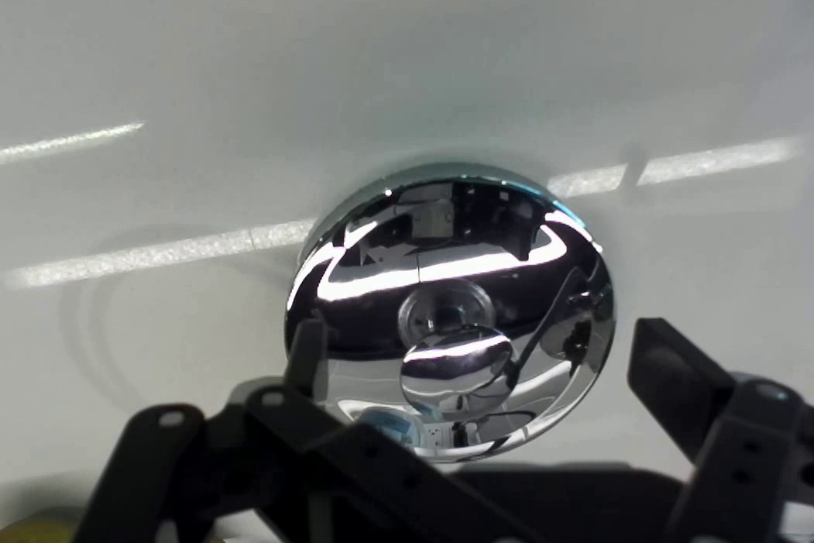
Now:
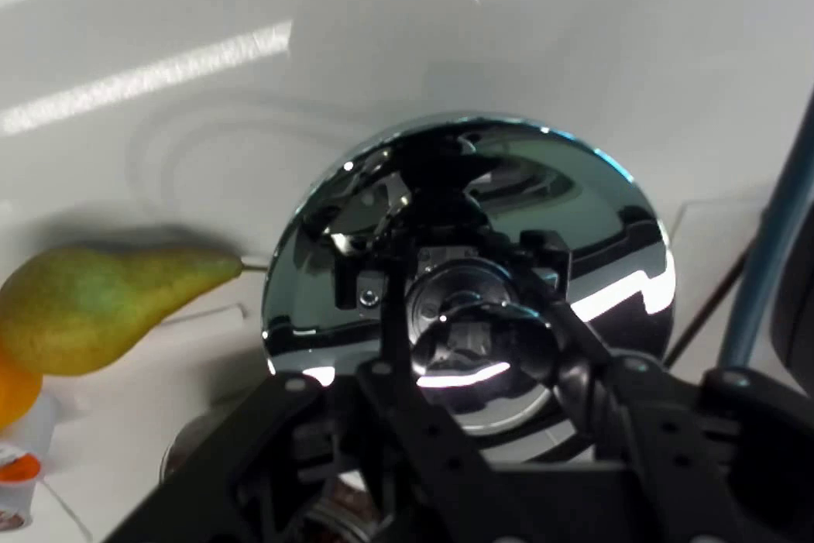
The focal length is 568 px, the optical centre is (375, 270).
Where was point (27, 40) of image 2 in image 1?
[55, 323]
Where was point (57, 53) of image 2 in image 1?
[82, 336]
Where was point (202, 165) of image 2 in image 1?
hidden
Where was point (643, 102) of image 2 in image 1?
hidden
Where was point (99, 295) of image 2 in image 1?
out of view
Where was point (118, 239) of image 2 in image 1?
hidden
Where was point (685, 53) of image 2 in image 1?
hidden
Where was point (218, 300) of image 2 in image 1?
out of view
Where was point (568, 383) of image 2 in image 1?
on the gripper
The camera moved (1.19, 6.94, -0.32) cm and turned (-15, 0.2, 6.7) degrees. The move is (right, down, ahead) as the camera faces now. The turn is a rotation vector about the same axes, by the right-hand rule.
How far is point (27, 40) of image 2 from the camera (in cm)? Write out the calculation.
Same point in image 1: (55, 323)
Lens distortion: small
With the camera's turn undone = (55, 323) rotated by (15, -0.2, -6.7) degrees = (52, 211)
Parallax in y = 211 - 40 = 171 px
Pixels from centre = 211 - 270 = -59 px
Depth = (focal length * move down - pixels from centre * move ahead) / parallax = (568 * 6.94 - (-59) * (-0.32)) / 171 = (3941.92 - 18.88) / 171 = 3923.04 / 171 = 22.9 cm
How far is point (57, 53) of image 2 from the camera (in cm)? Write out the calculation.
Same point in image 1: (82, 336)
Lens distortion: small
With the camera's turn undone = (82, 336) rotated by (15, -0.2, -6.7) degrees = (82, 221)
Parallax in y = 221 - 53 = 168 px
Pixels from centre = 221 - 270 = -49 px
Depth = (focal length * move down - pixels from centre * move ahead) / parallax = (568 * 6.94 - (-49) * (-0.32)) / 168 = (3941.92 - 15.68) / 168 = 3926.24 / 168 = 23.4 cm
